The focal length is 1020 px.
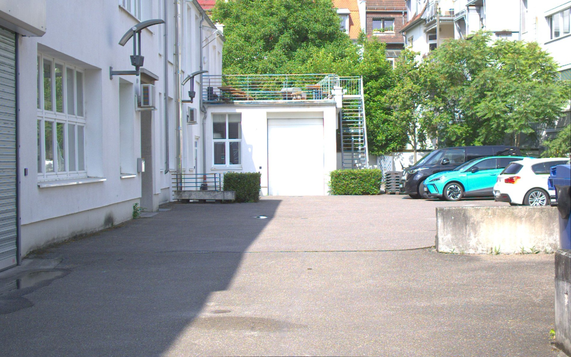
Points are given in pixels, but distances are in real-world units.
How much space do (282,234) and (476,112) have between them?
106 feet

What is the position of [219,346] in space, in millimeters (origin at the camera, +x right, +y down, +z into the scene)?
(-506, 1360, 8118)

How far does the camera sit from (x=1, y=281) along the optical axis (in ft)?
41.3

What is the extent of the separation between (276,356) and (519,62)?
43.7m

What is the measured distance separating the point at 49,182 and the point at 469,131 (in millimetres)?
37667

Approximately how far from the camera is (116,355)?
7.80m

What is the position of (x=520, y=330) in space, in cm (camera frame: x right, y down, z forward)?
(197, 128, 845)

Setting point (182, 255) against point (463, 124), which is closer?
point (182, 255)

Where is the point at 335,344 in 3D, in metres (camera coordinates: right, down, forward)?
(0.42, 1.35, 8.19)

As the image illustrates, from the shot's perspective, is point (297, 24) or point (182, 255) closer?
point (182, 255)

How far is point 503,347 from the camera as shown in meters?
7.84

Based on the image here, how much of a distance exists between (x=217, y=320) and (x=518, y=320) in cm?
274

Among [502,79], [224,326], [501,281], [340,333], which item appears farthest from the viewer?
[502,79]

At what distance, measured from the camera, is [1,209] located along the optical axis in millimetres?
13330

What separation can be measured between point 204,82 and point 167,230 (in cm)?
2273

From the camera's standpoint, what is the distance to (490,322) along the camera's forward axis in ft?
29.4

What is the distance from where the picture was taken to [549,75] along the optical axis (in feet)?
162

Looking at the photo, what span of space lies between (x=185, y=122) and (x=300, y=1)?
1587 inches

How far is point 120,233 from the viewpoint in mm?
19054

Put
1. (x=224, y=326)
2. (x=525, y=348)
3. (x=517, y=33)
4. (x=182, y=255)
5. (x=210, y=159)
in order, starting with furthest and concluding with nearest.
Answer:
(x=517, y=33), (x=210, y=159), (x=182, y=255), (x=224, y=326), (x=525, y=348)

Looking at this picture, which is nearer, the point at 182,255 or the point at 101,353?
the point at 101,353

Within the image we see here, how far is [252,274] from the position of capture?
12953mm

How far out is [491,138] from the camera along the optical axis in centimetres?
5193
